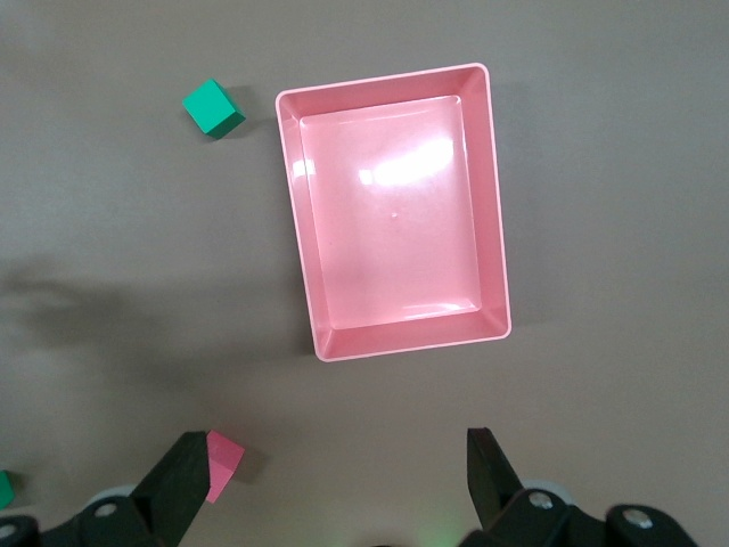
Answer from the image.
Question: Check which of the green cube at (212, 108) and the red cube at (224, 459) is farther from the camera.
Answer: red cube

